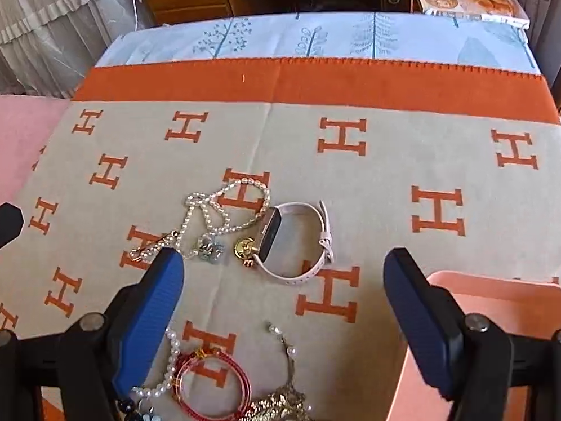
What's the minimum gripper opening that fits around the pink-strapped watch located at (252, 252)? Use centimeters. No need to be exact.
Approximately 8 cm.
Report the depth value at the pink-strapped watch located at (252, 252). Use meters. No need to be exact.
About 0.27 m.
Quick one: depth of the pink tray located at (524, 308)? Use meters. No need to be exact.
Its depth is about 0.20 m.
